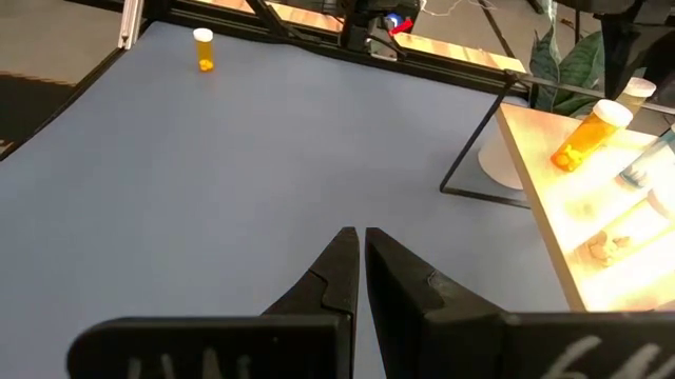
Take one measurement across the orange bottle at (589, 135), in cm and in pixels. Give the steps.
Physical size ≈ 2.4 cm
Opposite edges: (579, 125), (600, 146)
Size in pixels = sqrt((600 - 579)^2 + (146 - 125)^2) = 30 px
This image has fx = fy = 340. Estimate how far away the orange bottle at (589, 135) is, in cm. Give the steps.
Distance from the camera = focal length * physical size / size in pixels = 340 * 2.4 / 30 = 27.2 cm
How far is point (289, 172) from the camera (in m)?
0.44
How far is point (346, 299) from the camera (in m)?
0.06
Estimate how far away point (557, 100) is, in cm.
41.0
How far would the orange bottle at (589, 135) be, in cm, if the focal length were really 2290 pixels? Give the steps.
Distance from the camera = focal length * physical size / size in pixels = 2290 * 2.4 / 30 = 183.2 cm
